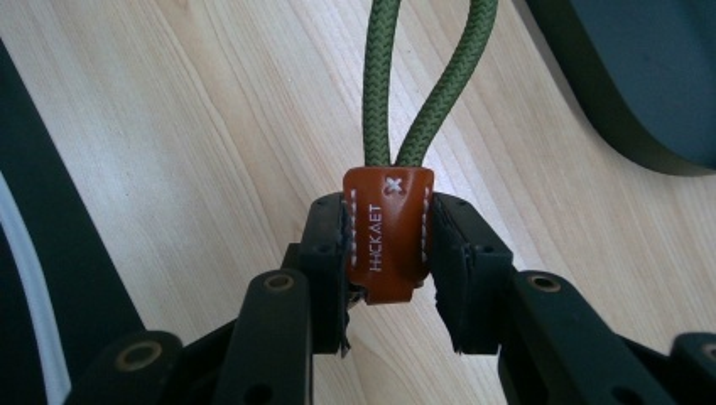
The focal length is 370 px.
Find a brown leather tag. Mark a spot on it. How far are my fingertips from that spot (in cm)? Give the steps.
Where the fingertips would meet: pixel (386, 223), depth ≈ 11.2 cm
Brown leather tag: pixel (385, 191), depth ≈ 8.8 cm
Forward = object depth - fingertip depth = 8.8 - 11.2 = -2.4 cm
Right of the fingertips ≈ -0.2 cm
Down from the fingertips ≈ -0.9 cm
Distance = √(forward² + right² + down²) = √((-2.4)² + (-0.2)² + (-0.9)²) = 2.6 cm
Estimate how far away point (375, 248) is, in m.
0.09
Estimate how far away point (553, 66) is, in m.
0.22
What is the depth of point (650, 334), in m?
0.22
